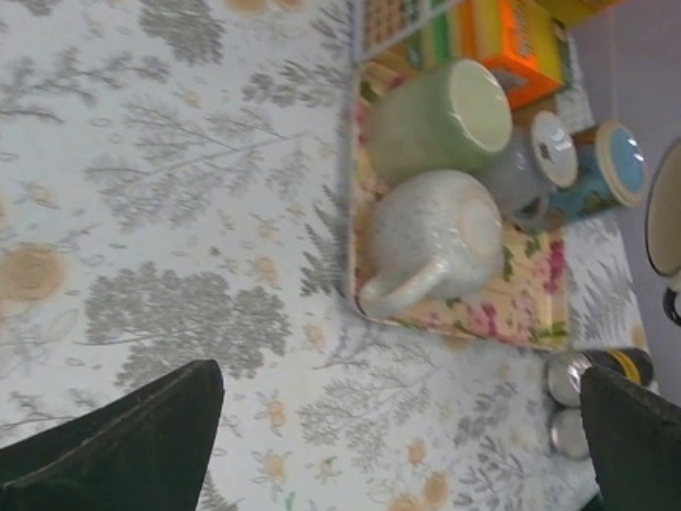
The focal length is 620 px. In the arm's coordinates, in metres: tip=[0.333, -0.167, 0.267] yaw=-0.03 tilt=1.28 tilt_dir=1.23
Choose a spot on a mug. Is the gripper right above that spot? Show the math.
Mug: at (436, 233)
Spot straight below the gripper: (59, 422)
Error right in the picture ≈ 0.191 m
Error up in the picture ≈ 0.135 m
Picture right, in the arm's axes = (cos(yaw), sin(yaw)) = (cos(-0.03), sin(-0.03)) = (1.000, -0.030)
Picture up, in the arm's axes = (-sin(yaw), cos(yaw)) = (0.030, 1.000)
Move = error right × picture right + error up × picture up = 0.191 × (1.000, -0.030) + 0.135 × (0.030, 1.000) = (0.195, 0.129) m
Target = tip + move = (0.333, -0.167) + (0.195, 0.129) = (0.528, -0.038) m
Distance to move = √(0.195² + 0.129²) = 0.234 m
Lined up (within 0.02 m)? 0.234 ≥ 0.02, so no
